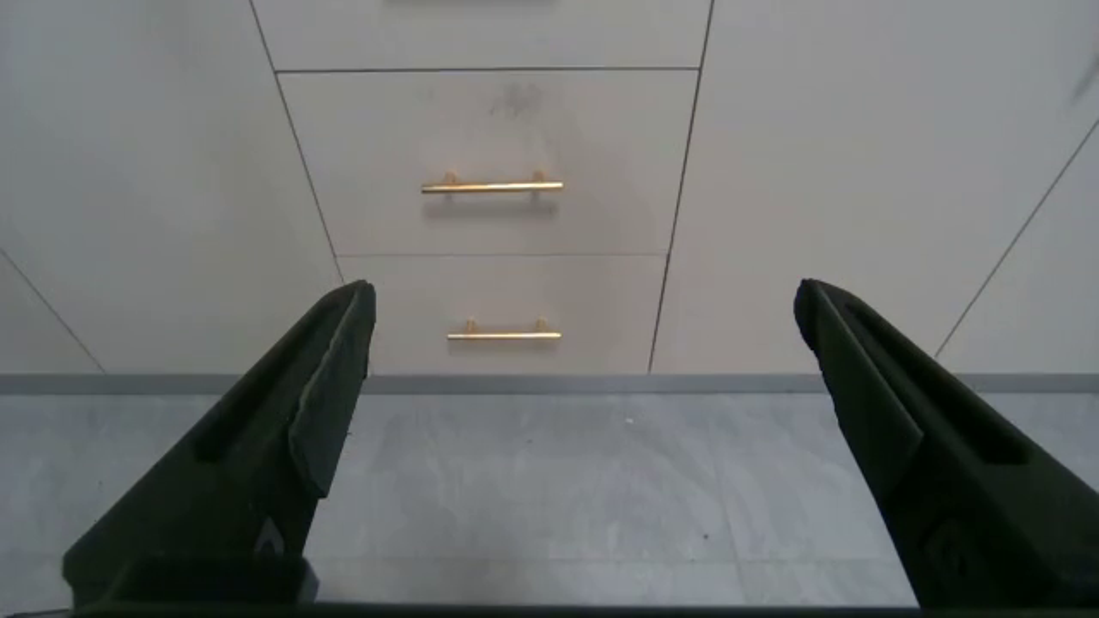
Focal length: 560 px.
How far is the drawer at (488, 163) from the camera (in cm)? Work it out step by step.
Actual size: about 41.8 cm
Edge pixels: (308, 164), (683, 162)
Size in pixels = sqrt((683 - 308)^2 + (164 - 162)^2) = 375 px
Depth = focal length * actual size / size in pixels = 560 * 41.8 / 375 = 62.4 cm
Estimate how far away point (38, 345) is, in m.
0.89
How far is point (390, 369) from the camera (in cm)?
90.7
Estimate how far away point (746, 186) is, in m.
0.64
